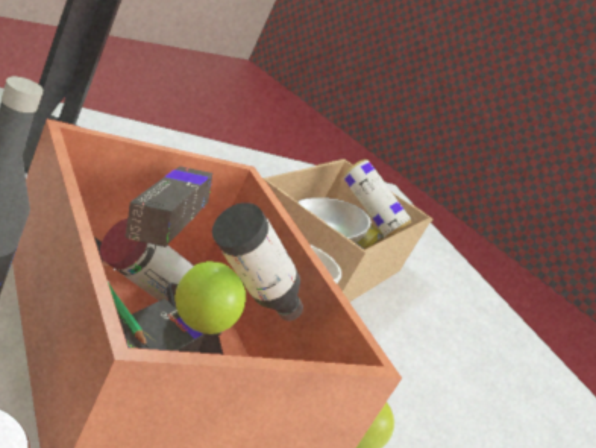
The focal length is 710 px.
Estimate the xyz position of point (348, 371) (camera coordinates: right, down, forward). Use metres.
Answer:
(0.044, 0.136, 0.684)

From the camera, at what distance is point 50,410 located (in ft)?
2.127

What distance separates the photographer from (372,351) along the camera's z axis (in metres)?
0.739

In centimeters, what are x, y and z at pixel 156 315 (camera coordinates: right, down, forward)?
(-15.1, 9.6, 75.5)

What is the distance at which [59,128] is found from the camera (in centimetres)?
82.6

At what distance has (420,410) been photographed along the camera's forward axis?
1007 mm

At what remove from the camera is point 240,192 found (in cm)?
99.8

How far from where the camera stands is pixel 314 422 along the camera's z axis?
704 millimetres

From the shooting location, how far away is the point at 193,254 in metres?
1.034

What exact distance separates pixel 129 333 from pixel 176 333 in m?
0.051

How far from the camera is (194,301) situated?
2.366ft

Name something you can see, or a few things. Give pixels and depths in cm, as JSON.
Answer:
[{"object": "box", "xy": [169, 205], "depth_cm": 75.4}, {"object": "bottle", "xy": [258, 258], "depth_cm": 71.3}]
